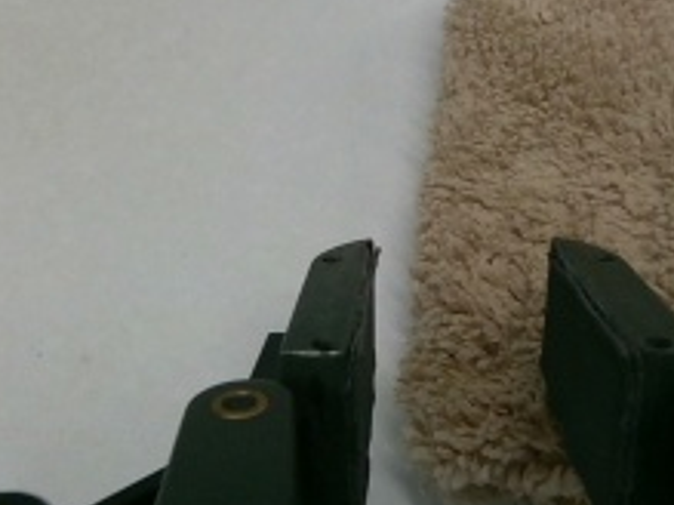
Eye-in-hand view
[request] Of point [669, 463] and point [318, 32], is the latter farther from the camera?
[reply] Yes.
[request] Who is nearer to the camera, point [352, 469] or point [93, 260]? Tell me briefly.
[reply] Point [352, 469] is closer to the camera.
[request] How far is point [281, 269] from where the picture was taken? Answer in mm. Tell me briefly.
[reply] 138 millimeters, roughly.
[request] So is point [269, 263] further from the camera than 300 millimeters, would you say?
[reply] No.
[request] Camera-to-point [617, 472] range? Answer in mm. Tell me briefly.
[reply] Approximately 69 millimeters.
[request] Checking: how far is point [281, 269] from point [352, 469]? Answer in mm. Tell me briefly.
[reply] They're about 69 millimeters apart.
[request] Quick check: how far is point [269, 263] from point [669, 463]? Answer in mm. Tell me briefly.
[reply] Just about 89 millimeters.
